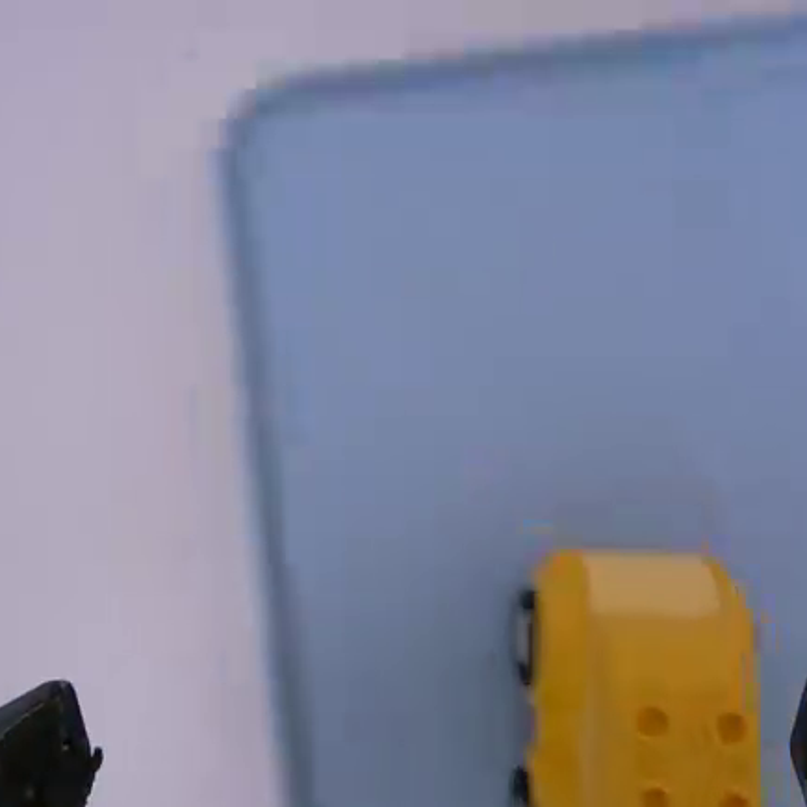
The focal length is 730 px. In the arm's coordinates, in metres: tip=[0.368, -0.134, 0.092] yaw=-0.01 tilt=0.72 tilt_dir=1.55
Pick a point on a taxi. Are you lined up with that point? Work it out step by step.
Taxi: at (648, 726)
Going straight down, the gripper lands at: (439, 682)
Gap right in the image ≈ 0.047 m
Gap up in the image ≈ -0.008 m
Image right, in the arm's axes = (cos(yaw), sin(yaw)) = (cos(-0.01), sin(-0.01)) = (1.000, -0.010)
Image up, in the arm's axes = (-sin(yaw), cos(yaw)) = (0.010, 1.000)
Move = gap right × image right + gap up × image up = 0.047 × (1.000, -0.010) + (-0.008) × (0.010, 1.000) = (0.047, -0.008) m
Target = tip + move = (0.368, -0.134) + (0.047, -0.008) = (0.415, -0.142) m
Length of the move = √(0.047² + (-0.008)²) = 0.048 m
Lined up (within 0.02 m)? 0.048 ≥ 0.02, so no
